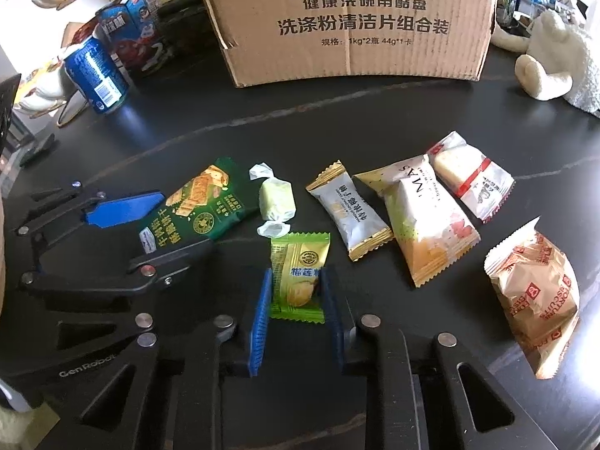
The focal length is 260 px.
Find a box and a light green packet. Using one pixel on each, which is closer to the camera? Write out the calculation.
Box: at (128, 22), depth: about 22.4 cm
Light green packet: at (297, 253), depth: about 12.8 cm
Comparison: 12.8 < 22.4
Closer to the camera: light green packet
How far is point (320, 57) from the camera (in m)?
0.18
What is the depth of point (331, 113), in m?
0.19
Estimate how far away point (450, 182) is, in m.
0.14
